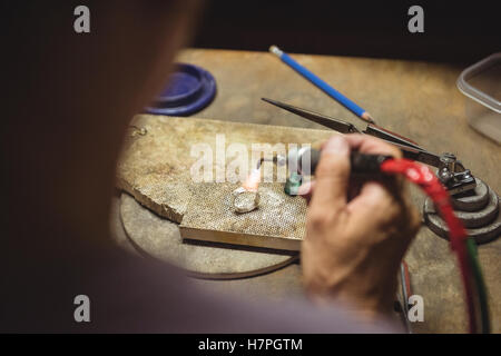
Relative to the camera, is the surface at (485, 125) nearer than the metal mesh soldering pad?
No
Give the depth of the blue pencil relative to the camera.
0.871 metres
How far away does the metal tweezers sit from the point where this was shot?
0.703 metres
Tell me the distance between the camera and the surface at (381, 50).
0.950 metres
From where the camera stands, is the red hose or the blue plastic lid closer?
The red hose
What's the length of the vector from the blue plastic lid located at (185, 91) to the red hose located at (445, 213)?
0.448 metres
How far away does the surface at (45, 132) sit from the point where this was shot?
0.441 metres
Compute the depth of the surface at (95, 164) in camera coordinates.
0.459 metres
